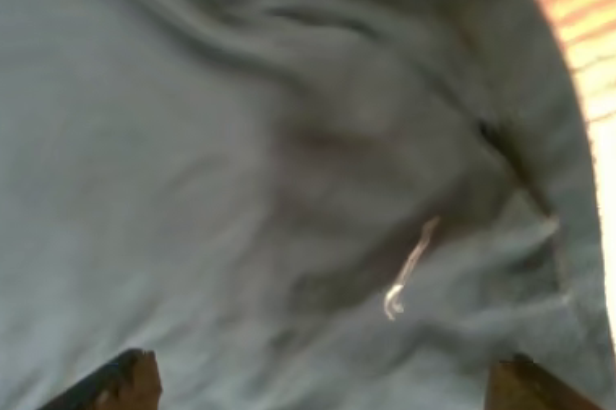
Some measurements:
Suppose you drive the end effector forward by 2 inches. Would you still come up short of the cloth seen at (166,98)?

yes

Test item: indicate whether the cloth seen at (166,98) is located left or right of the gripper.

left

